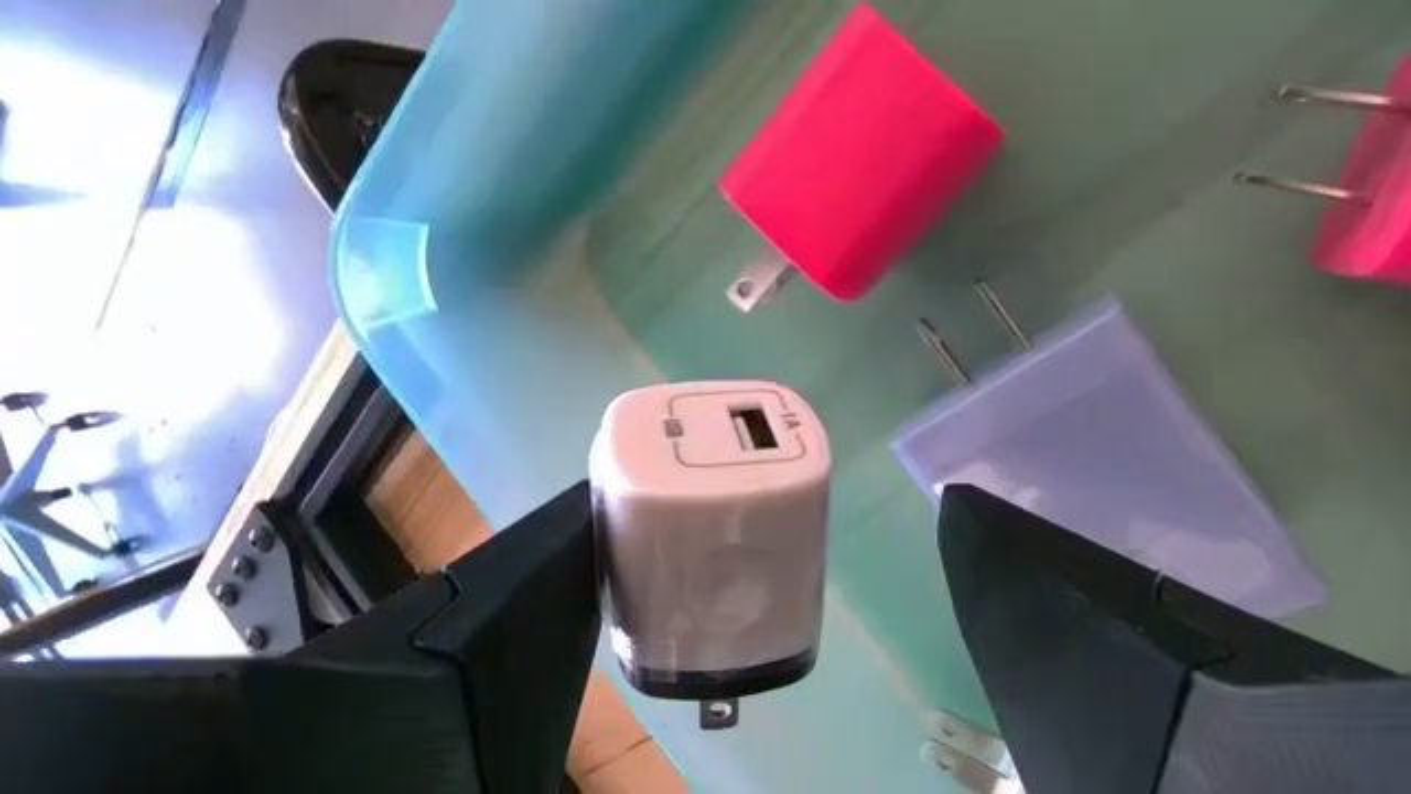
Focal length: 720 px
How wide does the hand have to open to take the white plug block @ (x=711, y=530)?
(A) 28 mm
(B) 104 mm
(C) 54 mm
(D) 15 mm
(A)
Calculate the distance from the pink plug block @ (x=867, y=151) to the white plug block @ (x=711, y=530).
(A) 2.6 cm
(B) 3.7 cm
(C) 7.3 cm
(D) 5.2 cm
(C)
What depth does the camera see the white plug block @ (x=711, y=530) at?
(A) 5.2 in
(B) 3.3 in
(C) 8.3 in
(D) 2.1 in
(B)
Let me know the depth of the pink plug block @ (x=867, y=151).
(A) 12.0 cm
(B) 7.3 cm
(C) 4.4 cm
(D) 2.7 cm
(A)
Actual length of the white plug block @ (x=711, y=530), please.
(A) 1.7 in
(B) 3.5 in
(A)
